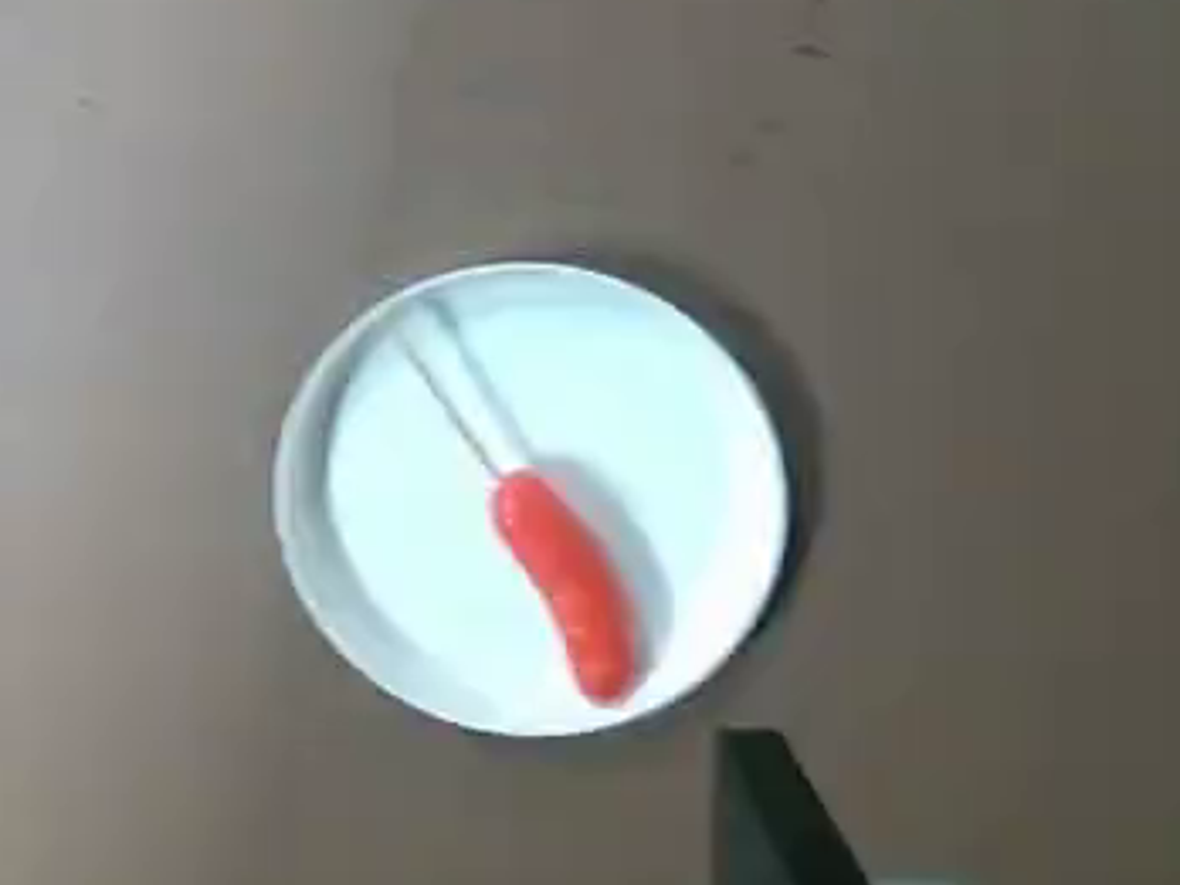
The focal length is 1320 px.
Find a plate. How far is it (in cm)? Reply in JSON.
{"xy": [601, 391], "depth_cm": 47.6}
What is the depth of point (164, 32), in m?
0.474
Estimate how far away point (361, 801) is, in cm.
53.1
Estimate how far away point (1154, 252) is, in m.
0.446
